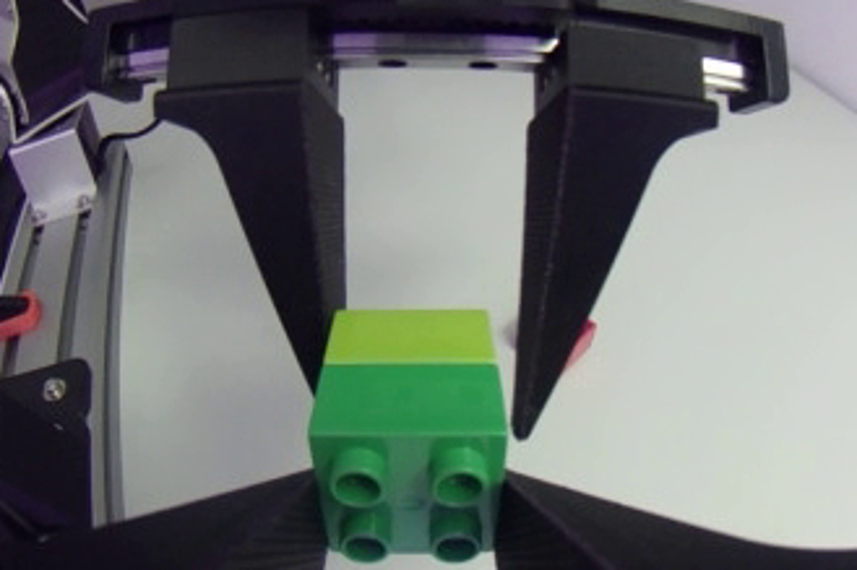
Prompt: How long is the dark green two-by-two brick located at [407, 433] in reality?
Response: Roughly 5.0 centimetres.

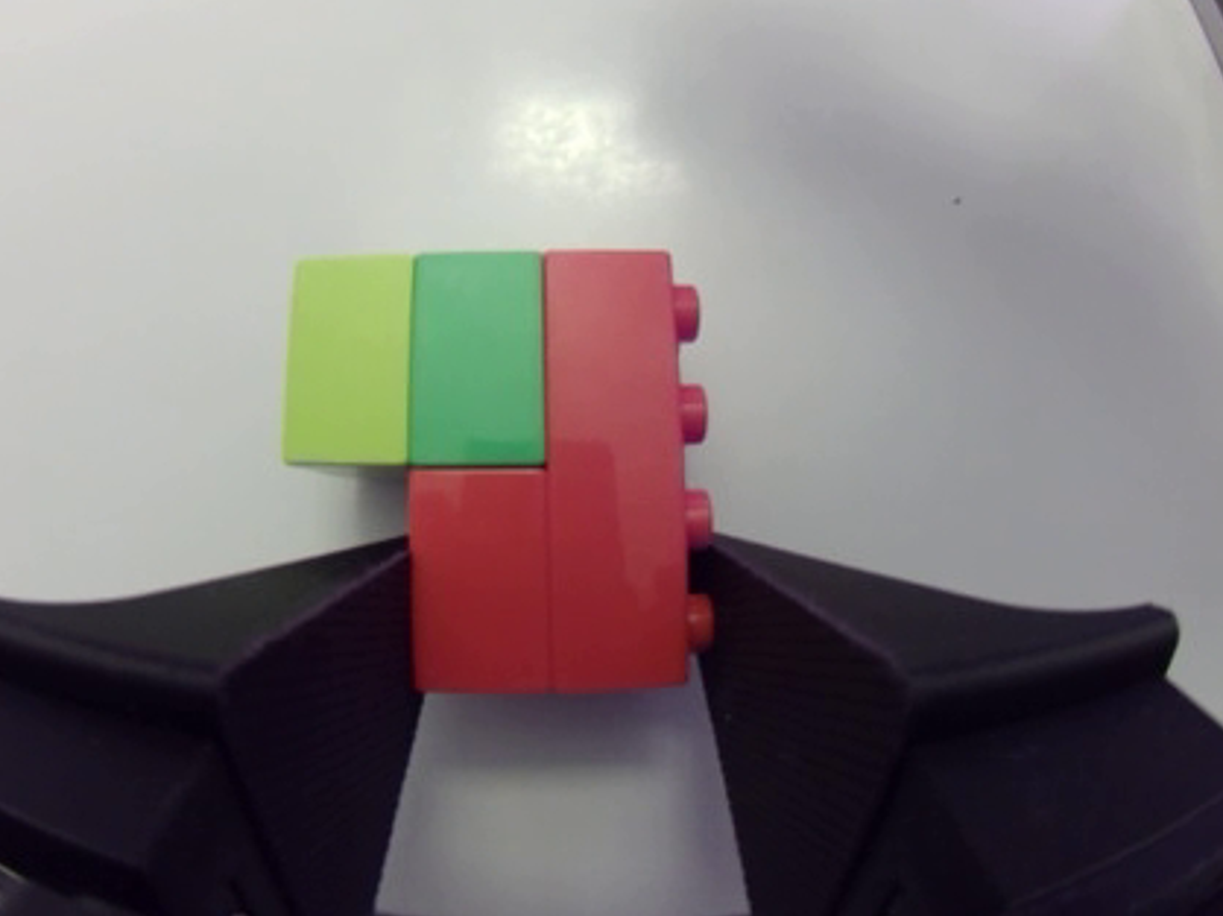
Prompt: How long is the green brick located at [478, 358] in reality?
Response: Roughly 2.7 centimetres.

